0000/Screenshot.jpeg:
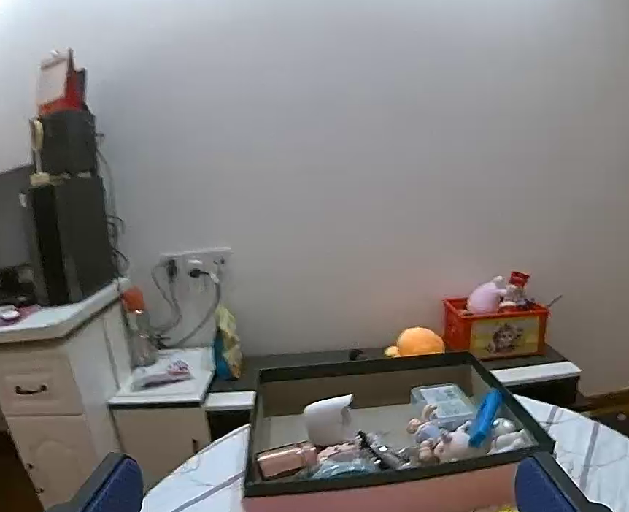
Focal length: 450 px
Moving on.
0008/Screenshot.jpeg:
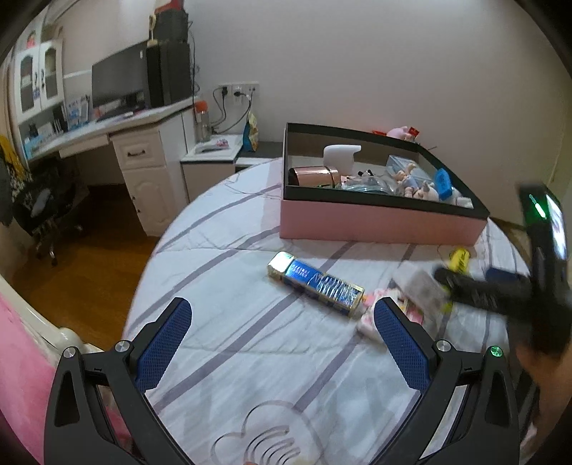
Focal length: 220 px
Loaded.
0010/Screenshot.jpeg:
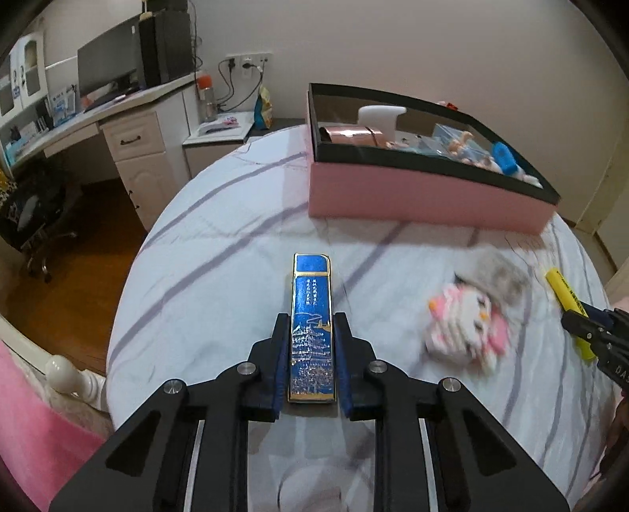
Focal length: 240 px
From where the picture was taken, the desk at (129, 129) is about 0.65 meters away.
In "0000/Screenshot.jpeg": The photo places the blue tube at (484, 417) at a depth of 0.39 meters.
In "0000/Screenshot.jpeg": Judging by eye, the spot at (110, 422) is 1.17 meters from the camera.
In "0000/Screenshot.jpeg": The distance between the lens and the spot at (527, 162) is 1.50 meters.
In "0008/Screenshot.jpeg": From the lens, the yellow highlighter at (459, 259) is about 0.19 meters away.
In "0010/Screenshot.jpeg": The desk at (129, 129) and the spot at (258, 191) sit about 0.93 meters from each other.
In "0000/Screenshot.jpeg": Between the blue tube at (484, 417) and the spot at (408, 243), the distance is 1.17 meters.
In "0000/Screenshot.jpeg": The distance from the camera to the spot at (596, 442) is 0.39 meters.
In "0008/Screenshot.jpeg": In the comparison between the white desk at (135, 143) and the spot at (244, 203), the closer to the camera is the spot at (244, 203).
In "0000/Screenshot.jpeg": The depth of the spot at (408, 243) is 1.54 meters.
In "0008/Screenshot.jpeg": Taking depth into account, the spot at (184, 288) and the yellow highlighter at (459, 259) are 0.28 meters apart.
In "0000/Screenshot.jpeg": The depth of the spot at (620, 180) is 1.52 meters.
